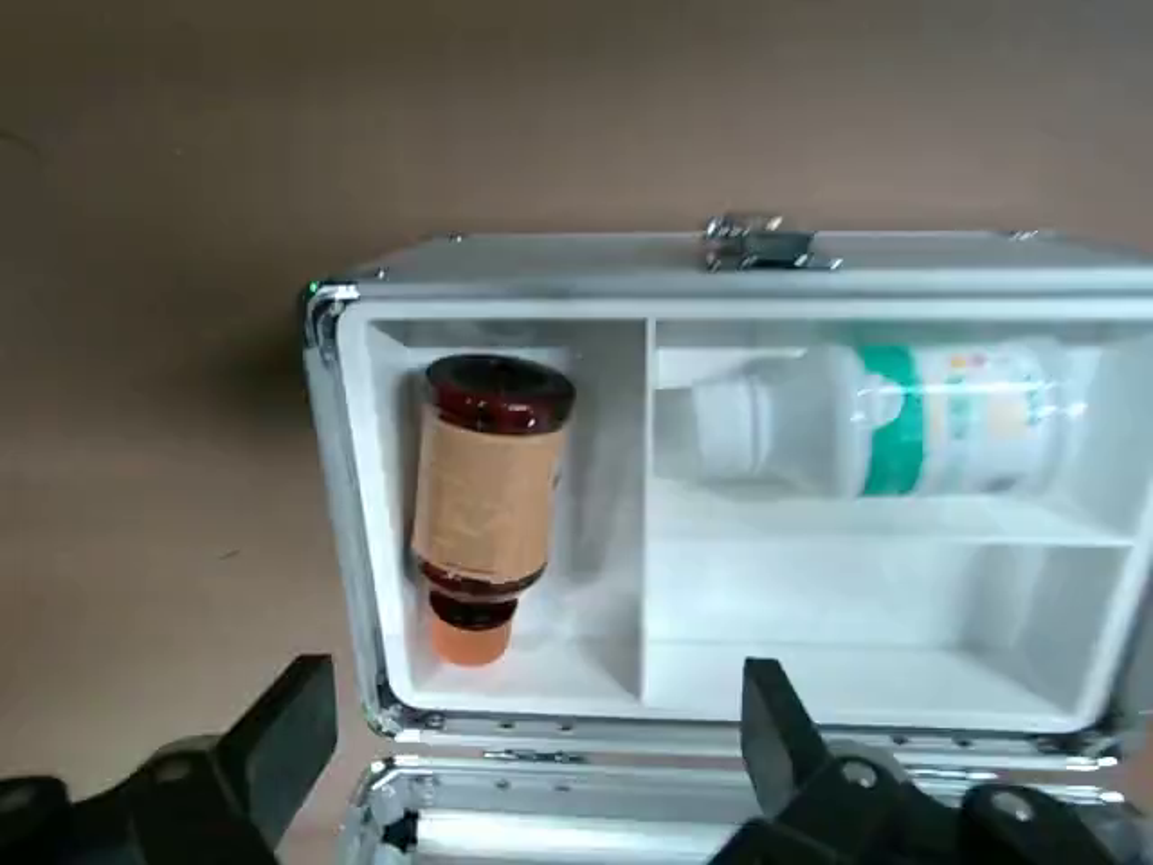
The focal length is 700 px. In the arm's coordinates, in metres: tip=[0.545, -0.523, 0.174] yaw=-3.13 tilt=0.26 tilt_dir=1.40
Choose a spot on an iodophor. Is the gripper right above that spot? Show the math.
Iodophor: pixel (489, 489)
Going straight down, the gripper lands at: (572, 488)
Error right in the picture: about -0.020 m
Error up in the picture: about 0.018 m
Picture right, in the arm's axes = (cos(yaw), sin(yaw)) = (cos(-3.13), sin(-3.13)) = (-1.000, -0.012)
Picture up, in the arm's axes = (-sin(yaw), cos(yaw)) = (0.012, -1.000)
Move = error right * picture right + error up * picture up = -0.020 * (-1.000, -0.012) + 0.018 * (0.012, -1.000) = (0.020, -0.018) m
Target = tip + move = (0.545, -0.523) + (0.020, -0.018) = (0.565, -0.541) m
Distance to move = sqrt(0.020^2 + (-0.018)^2) = 0.027 m
Lined up (within 0.02 m)? 0.027 >= 0.02, so no
